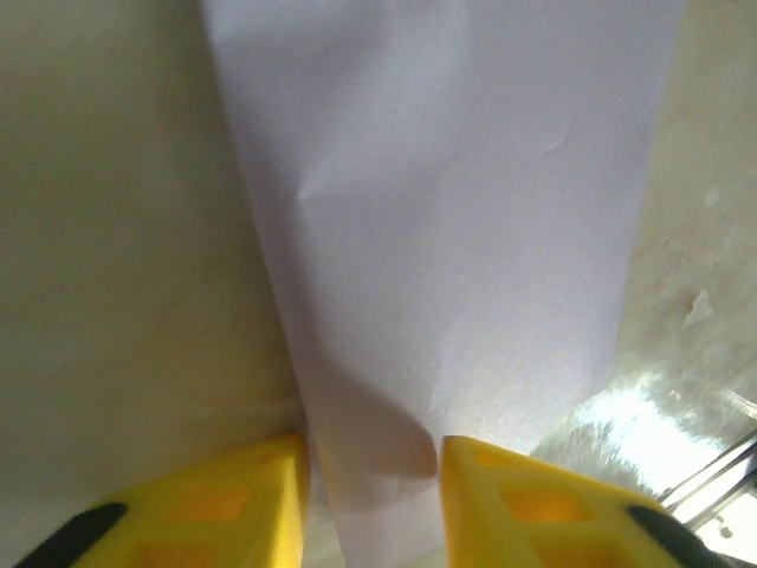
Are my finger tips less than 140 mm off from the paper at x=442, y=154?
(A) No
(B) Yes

(B) Yes

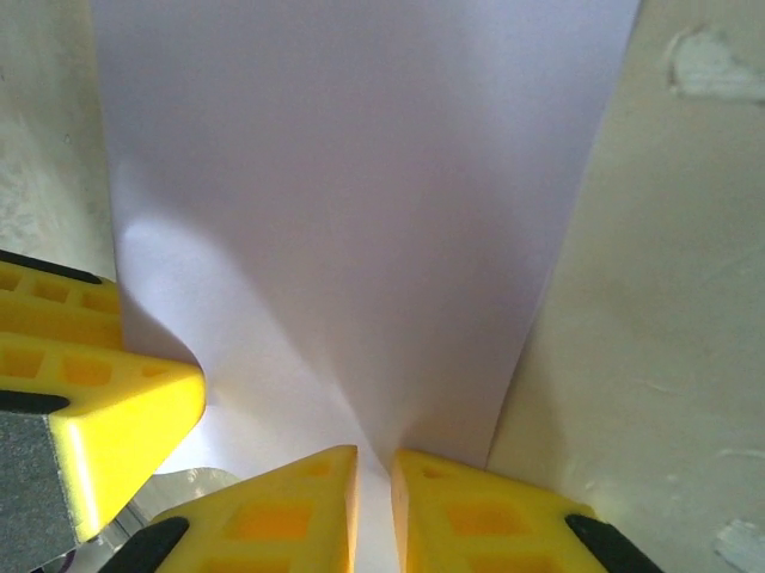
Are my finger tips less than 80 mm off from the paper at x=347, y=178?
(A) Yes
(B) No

(A) Yes

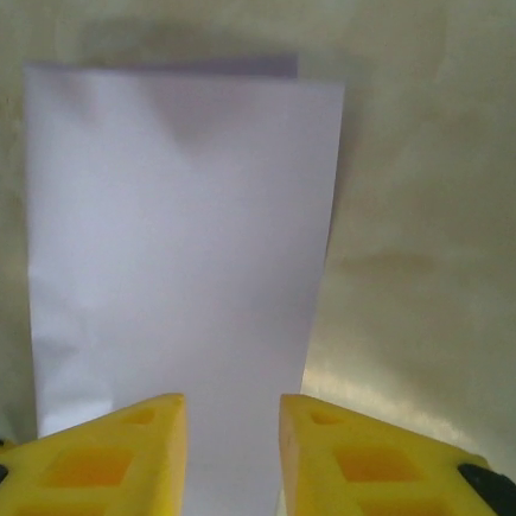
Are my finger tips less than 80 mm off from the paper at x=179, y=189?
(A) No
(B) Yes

(B) Yes

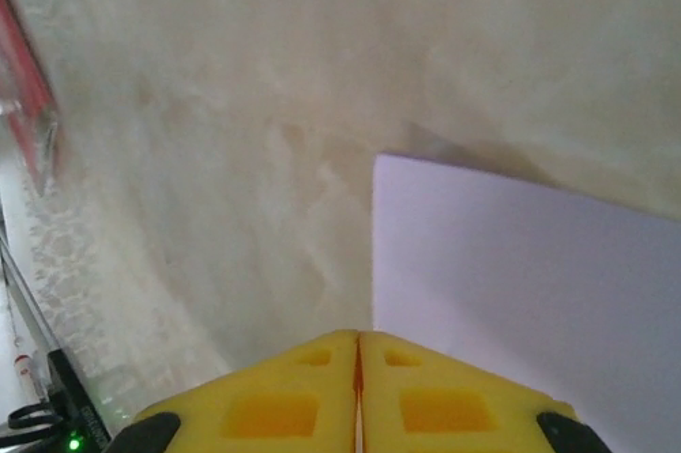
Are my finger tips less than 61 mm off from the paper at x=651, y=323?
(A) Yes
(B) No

(A) Yes

